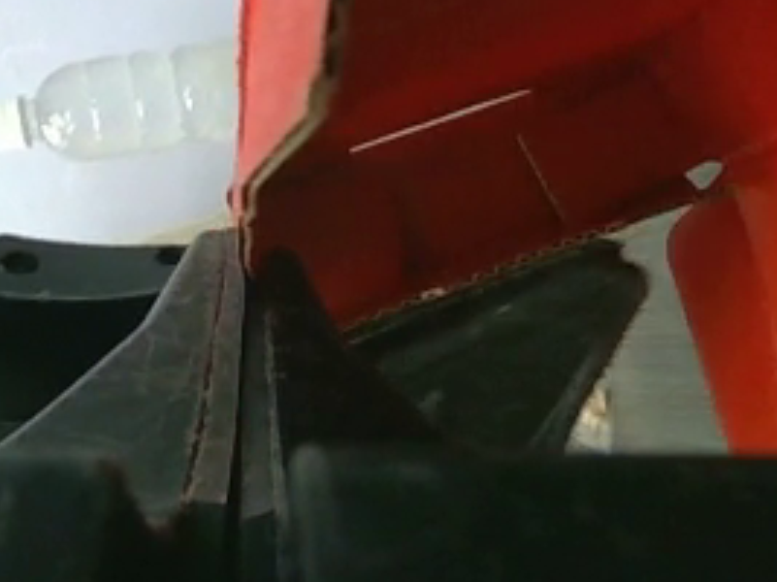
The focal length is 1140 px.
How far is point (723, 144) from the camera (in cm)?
17.2
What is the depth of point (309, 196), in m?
0.180
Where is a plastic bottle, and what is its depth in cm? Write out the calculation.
Location: (109, 106)
Edges: (106, 60), (119, 155)
Span in the image = √((119 − 106)² + (155 − 60)²) = 96 px
Physical span ≈ 5.8 cm
Distance from the camera = focal length × physical span ÷ span in the image = 1140 × 5.8 ÷ 96 = 68.9 cm
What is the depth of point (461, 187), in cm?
18.6
